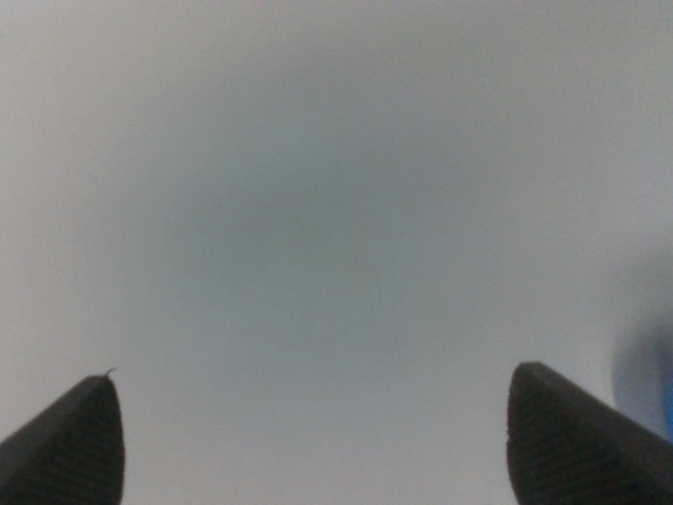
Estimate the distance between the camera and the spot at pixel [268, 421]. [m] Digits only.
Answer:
0.321
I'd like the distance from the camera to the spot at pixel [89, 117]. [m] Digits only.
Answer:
0.424
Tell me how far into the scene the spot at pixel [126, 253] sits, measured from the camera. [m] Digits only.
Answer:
0.372
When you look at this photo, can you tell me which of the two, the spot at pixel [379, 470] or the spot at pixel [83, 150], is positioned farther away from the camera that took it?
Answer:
spot at pixel [83, 150]
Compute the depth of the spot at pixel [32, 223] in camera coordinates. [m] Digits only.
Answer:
0.382
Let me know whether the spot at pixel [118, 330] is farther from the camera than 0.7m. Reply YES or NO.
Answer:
NO
